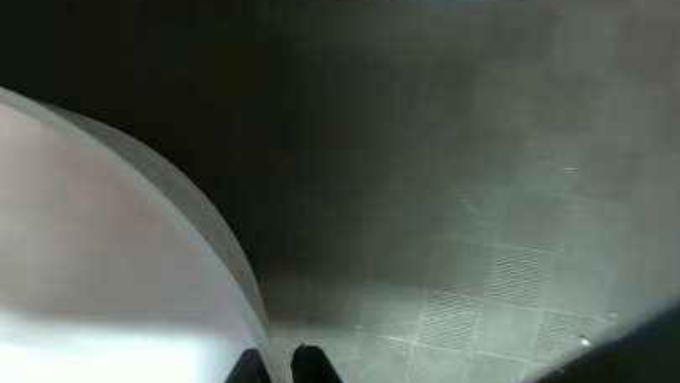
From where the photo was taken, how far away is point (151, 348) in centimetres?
11.2

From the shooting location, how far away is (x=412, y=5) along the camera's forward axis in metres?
0.108

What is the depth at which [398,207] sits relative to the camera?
0.118m

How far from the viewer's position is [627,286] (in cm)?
12.4

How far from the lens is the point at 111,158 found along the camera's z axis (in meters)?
0.102

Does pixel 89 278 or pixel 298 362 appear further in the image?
pixel 89 278

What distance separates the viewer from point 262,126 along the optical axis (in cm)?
11.2

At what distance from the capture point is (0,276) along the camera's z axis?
108 mm

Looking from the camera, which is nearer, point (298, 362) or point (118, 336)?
point (298, 362)

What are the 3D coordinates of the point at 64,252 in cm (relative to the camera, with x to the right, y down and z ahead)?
(-5.7, 1.3, 10.7)

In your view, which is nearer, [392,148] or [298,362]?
[298,362]

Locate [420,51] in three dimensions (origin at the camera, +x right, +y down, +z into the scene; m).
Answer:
(0.016, -0.028, 0.110)

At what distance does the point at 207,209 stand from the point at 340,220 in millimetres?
28

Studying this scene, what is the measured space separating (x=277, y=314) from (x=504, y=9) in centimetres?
7.9

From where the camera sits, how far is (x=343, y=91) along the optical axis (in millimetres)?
111

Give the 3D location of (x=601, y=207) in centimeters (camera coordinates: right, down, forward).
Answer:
(5.3, 0.3, 11.9)

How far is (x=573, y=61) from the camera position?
112mm

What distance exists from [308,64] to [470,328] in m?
0.068

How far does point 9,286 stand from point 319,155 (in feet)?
0.235

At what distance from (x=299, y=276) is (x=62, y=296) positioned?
5.1cm

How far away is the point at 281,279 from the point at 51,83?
0.212ft
